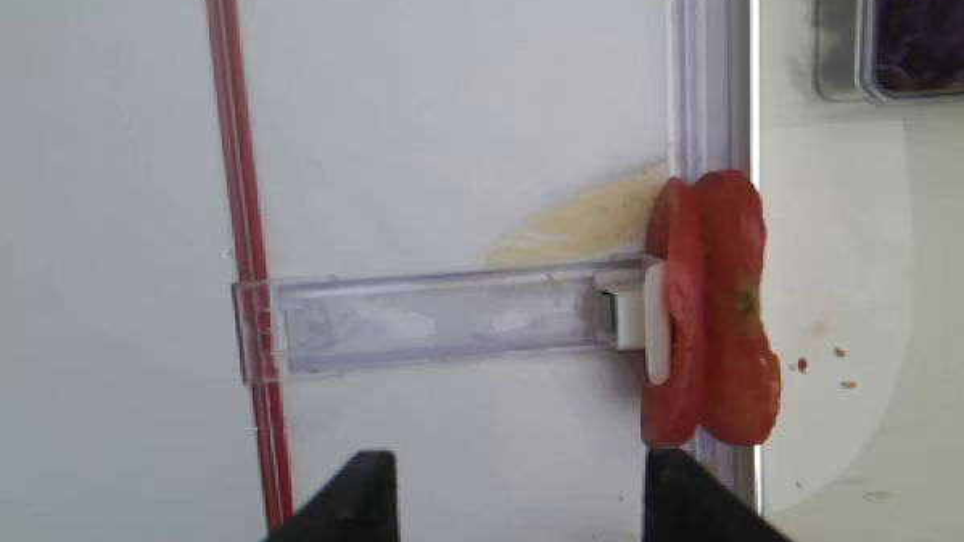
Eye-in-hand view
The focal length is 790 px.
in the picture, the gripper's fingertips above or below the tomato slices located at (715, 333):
below
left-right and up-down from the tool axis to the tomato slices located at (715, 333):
2.5 inches to the right, 1.0 inches down
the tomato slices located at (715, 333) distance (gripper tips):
5.9 inches
